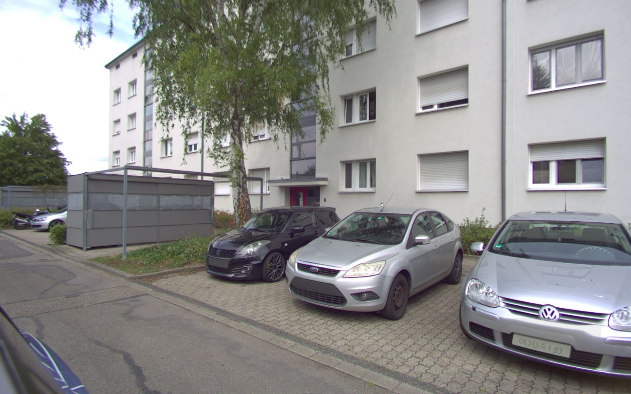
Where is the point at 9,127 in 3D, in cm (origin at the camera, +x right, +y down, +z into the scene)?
(-2171, -476, 2363)

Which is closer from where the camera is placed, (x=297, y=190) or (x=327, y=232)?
(x=327, y=232)

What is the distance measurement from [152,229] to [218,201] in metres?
8.01

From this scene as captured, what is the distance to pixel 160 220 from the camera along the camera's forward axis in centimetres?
1157

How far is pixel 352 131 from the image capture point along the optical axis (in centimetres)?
1353

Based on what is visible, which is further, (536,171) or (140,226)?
(140,226)

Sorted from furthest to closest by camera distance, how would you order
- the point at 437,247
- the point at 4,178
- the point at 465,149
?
the point at 4,178 → the point at 465,149 → the point at 437,247

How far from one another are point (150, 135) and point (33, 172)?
808cm

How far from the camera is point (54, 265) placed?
812 cm

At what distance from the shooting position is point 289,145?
15879 millimetres

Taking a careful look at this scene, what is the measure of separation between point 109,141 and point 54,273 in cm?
2833

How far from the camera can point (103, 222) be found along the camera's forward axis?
10259 mm

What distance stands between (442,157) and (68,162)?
27.6m

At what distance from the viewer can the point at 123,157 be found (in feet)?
94.5

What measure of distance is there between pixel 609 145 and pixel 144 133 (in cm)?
2787

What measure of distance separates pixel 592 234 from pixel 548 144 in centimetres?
636

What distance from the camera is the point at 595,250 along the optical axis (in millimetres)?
4331

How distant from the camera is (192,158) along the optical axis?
21.5 metres

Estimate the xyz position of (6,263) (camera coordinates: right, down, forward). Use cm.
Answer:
(-758, 164, 818)

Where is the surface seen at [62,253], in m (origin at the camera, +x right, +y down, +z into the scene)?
(-7.26, 1.65, 9.59)

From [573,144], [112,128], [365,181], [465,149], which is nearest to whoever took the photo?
[573,144]

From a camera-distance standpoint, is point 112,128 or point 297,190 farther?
point 112,128

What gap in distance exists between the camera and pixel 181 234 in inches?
480
